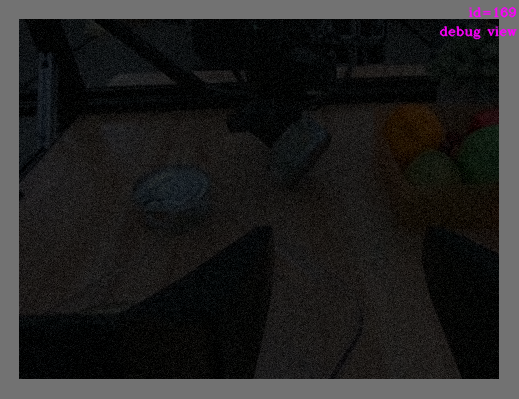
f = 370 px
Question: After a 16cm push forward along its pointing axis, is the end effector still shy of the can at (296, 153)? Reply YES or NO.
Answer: YES.

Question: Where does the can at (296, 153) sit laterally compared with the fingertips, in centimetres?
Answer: 2.8cm left, more or less.

